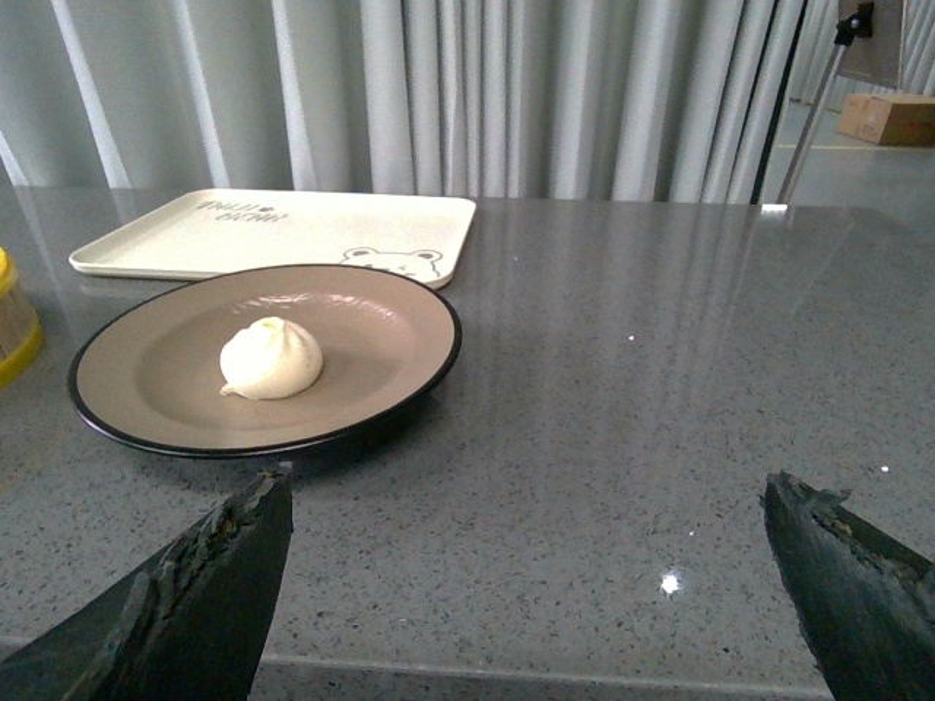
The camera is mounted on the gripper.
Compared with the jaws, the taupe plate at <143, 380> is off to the left.
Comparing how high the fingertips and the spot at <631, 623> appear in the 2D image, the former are higher.
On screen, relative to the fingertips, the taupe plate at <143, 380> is higher.
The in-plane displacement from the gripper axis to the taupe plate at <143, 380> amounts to 7.7 in to the left and 4.3 in down.
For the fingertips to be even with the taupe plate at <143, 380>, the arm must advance 8.2 in.
